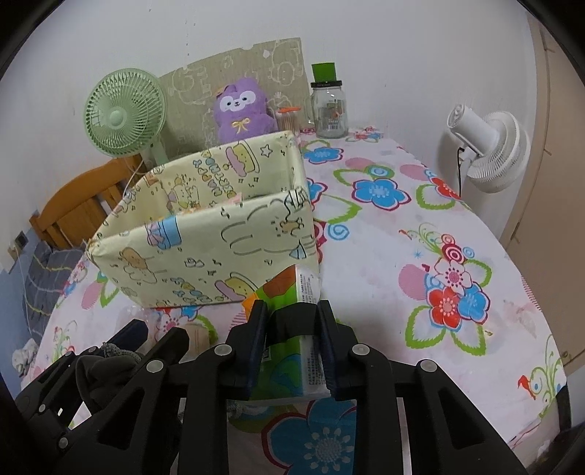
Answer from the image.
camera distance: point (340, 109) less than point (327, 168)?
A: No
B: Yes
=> A
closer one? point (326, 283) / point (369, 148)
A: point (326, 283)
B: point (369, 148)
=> A
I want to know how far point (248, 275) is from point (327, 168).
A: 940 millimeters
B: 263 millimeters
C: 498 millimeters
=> B
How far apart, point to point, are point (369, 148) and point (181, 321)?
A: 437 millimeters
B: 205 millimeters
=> A
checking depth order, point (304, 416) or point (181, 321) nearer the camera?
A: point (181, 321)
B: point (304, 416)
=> B
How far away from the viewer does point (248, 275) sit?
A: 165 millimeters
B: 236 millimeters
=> A
